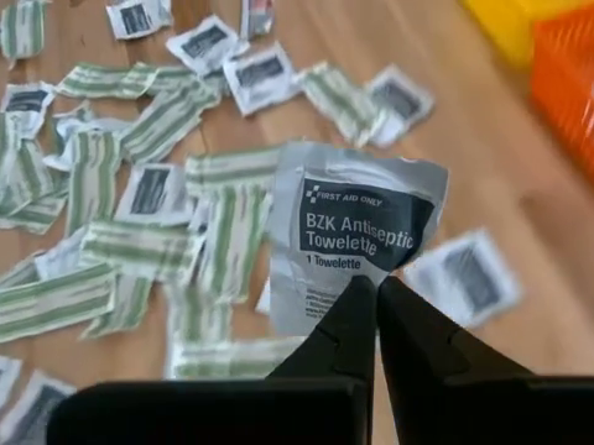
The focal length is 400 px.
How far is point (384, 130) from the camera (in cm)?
28.4
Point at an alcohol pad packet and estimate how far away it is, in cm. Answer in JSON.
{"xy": [462, 277], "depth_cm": 23.8}
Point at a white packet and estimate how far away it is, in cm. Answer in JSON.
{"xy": [357, 202], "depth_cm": 10.8}
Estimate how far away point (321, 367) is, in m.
0.06
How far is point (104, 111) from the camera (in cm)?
31.6
